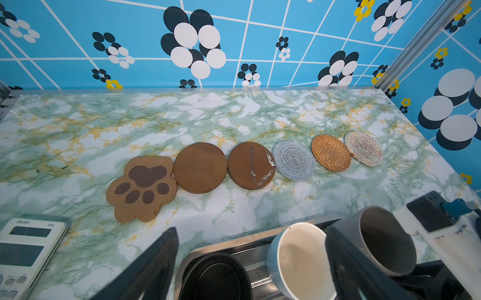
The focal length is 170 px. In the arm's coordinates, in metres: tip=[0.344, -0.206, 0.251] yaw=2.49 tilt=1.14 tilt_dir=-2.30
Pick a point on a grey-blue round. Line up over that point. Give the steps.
Grey-blue round: at (293, 160)
Spot straight below the gripper: (228, 261)
Offset right in the picture ~ 0.150 m
Offset up in the picture ~ 0.195 m
Picture right, in the arm's axes = (cos(yaw), sin(yaw)) = (cos(2.49), sin(2.49)) = (-0.795, 0.606)
Picture up, in the arm's axes = (-sin(yaw), cos(yaw)) = (-0.606, -0.795)
Move = offset right * picture right + offset up * picture up = 0.150 * (-0.795, 0.606) + 0.195 * (-0.606, -0.795) = (-0.237, -0.064) m
Goal = tip + move = (0.344, -0.206) + (-0.237, -0.064) = (0.107, -0.270) m
Length of the move = sqrt((-0.237)**2 + (-0.064)**2) = 0.245 m
Already lined up (within 0.02 m)? 0.245 >= 0.02, so no
